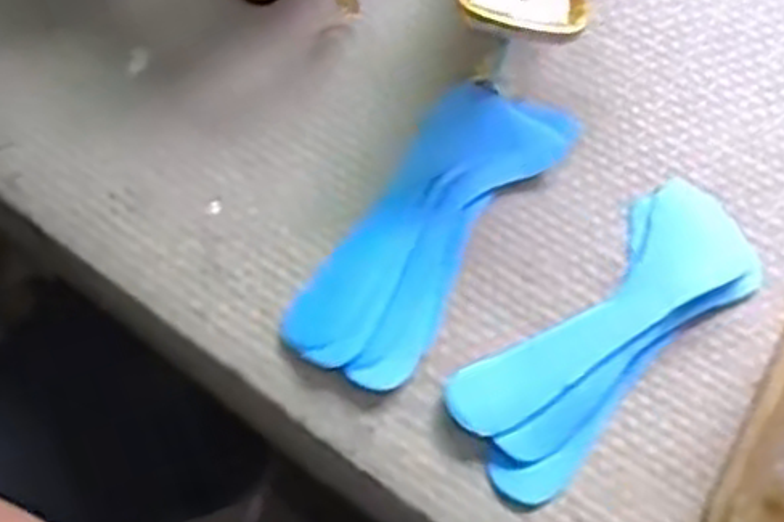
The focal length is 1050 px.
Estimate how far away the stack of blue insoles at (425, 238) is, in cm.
47.9
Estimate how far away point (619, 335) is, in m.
0.448
